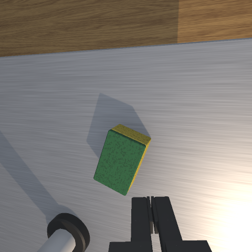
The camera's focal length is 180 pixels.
In camera coordinates, the sponge seen at (121,158) has a depth of 25.4 cm.
In camera coordinates, the point at (115,52) has a depth of 26.4 cm.
In camera coordinates, the point at (234,8) has a depth of 84.8 cm.
In camera coordinates, the point at (220,198) has a depth of 26.1 cm.
In camera coordinates, the point at (246,79) has a depth of 21.8 cm.
